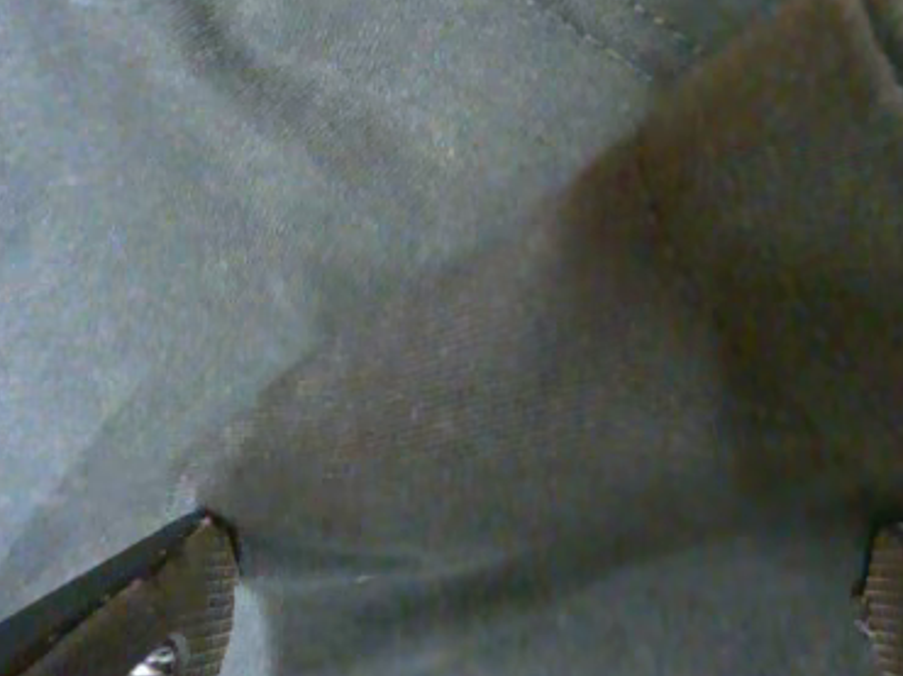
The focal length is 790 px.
[request] if the hand moves 6.1 cm straight ahead, does it still fall short of the dark fabric located at (255, 111)
(1) No (2) Yes
[reply] 1
[request] What planar move lines the claw up with the dark fabric located at (255, 111), no forward motion?
(1) 4 cm right and 4 cm up (2) 4 cm right and 4 cm down (3) 4 cm left and 4 cm up (4) 4 cm left and 4 cm down
[reply] 3
